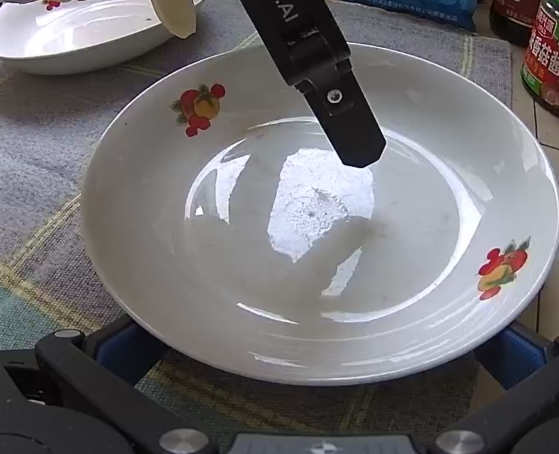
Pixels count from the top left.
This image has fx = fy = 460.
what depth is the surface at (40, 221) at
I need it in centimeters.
19.6 cm, roughly.
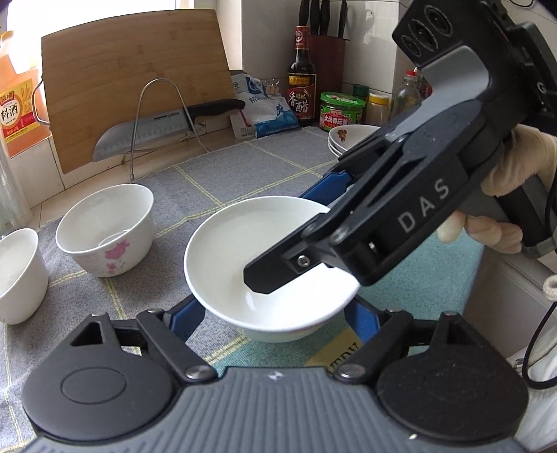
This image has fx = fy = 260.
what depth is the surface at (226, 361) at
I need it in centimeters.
16.3 cm, roughly.
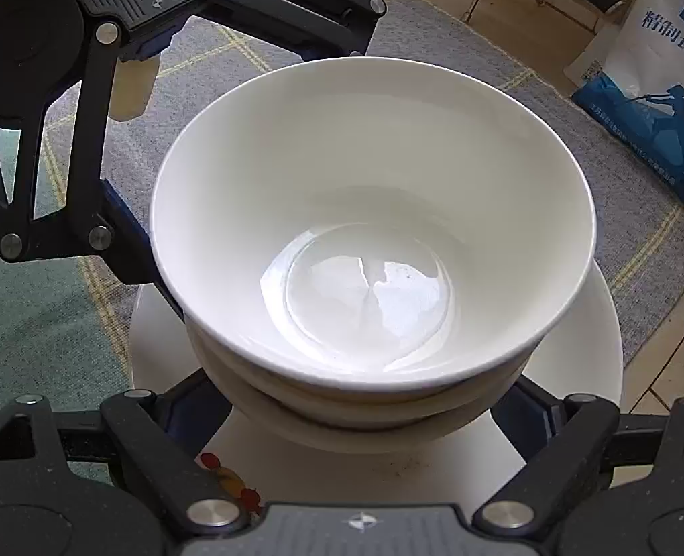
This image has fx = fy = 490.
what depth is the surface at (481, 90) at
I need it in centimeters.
13.0 cm, roughly.
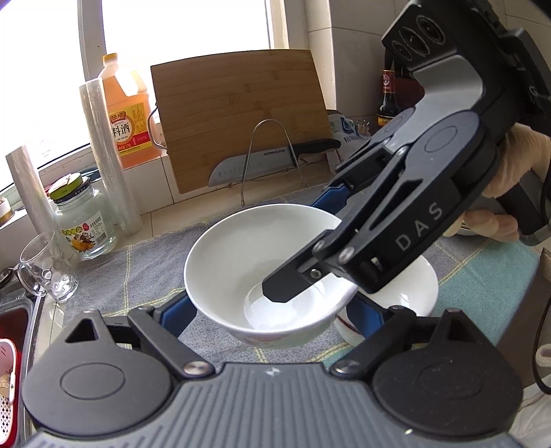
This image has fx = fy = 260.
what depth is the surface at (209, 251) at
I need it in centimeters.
17.2 cm, roughly.
